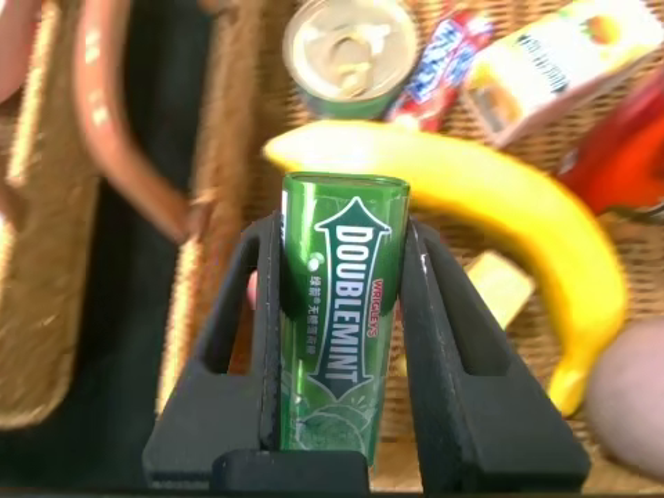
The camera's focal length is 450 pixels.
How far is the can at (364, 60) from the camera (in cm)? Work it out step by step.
Physical span: about 6.7 cm
Opposite edges: (284, 60), (417, 60)
Span in pixels = 417 - 284 = 133 px
Distance from the camera = focal length * physical span / span in pixels = 450 * 6.7 / 133 = 22.7 cm
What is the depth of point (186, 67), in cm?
27.7
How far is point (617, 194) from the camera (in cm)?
18.8
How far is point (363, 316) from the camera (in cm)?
10.8
